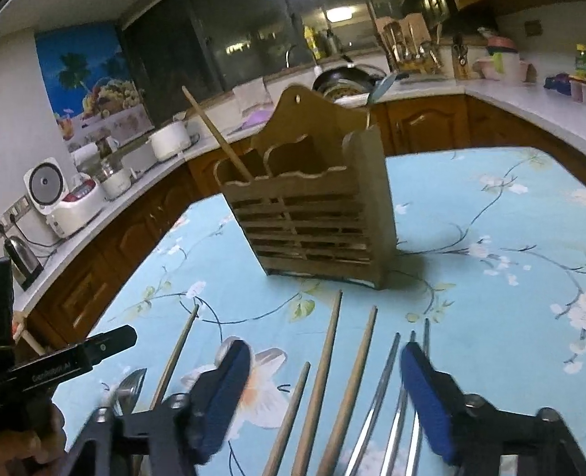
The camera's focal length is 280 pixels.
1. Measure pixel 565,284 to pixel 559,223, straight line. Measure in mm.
I'd say 102 mm.
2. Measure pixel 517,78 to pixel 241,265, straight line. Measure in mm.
I'd say 1333 mm.
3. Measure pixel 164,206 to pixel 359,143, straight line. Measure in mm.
I'd say 1278 mm.
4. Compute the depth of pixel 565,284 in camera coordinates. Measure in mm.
Roughly 154 mm from the viewpoint.
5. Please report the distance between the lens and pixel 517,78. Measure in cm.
Estimated at 78.6 cm.
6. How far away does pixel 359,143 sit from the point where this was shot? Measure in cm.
19.0 cm from the camera.
